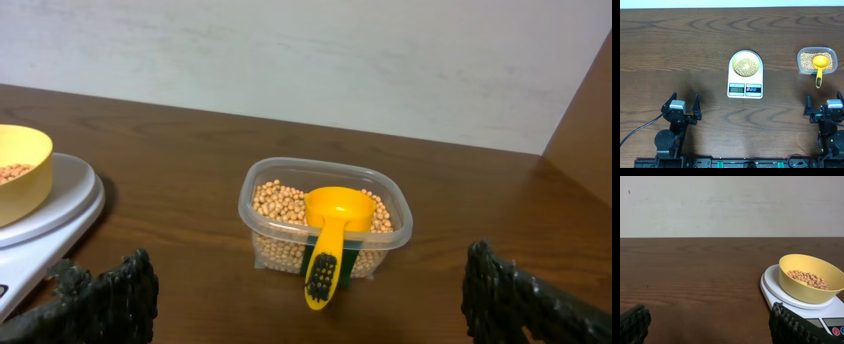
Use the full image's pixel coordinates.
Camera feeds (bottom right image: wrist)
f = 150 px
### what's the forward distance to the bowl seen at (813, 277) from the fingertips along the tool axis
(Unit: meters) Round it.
0.21 m.

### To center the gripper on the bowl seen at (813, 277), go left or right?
Right.

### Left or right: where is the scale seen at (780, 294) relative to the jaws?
Right.

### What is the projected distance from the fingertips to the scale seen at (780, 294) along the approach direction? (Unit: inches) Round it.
7 in.

